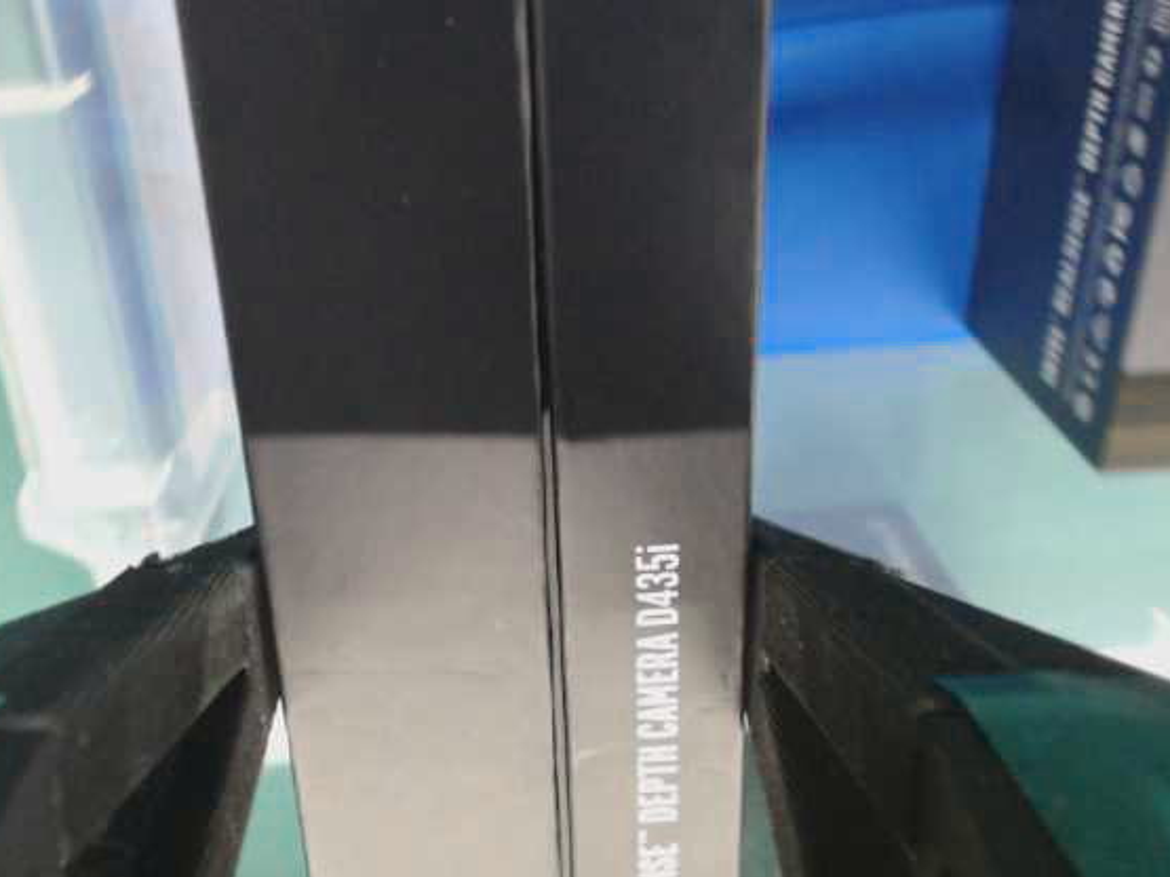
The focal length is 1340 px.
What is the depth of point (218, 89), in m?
0.119
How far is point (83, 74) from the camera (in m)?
0.211
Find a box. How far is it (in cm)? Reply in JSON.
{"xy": [650, 85], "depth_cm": 11.9}
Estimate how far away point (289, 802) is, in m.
0.476
